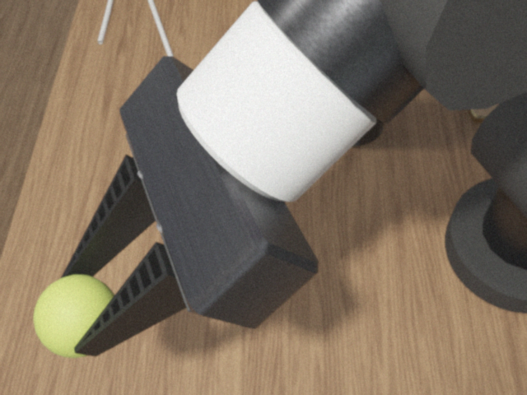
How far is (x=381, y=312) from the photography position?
0.53m

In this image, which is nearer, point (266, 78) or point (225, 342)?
point (266, 78)

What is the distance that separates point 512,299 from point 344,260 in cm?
14.9

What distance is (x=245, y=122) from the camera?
0.21m

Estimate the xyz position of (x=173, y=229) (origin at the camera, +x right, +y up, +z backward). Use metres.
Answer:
(-0.035, -0.012, -0.232)

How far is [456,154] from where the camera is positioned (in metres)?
0.62

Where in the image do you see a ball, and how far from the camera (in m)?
(69, 312), 0.271 m

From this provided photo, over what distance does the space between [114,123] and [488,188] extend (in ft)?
1.31

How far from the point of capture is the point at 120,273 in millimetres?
565

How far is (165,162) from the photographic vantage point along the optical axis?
251mm

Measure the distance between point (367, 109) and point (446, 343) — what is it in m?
0.36

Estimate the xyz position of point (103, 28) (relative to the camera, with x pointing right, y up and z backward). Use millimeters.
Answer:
(-201, 212, -744)

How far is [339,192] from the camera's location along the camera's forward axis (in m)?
0.60

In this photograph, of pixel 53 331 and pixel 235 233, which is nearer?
pixel 235 233

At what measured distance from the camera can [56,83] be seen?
2.313 ft

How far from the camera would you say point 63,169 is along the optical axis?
2.084ft

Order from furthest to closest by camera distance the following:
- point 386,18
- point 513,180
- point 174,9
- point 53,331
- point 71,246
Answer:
1. point 174,9
2. point 71,246
3. point 513,180
4. point 53,331
5. point 386,18

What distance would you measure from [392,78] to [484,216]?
0.36 meters
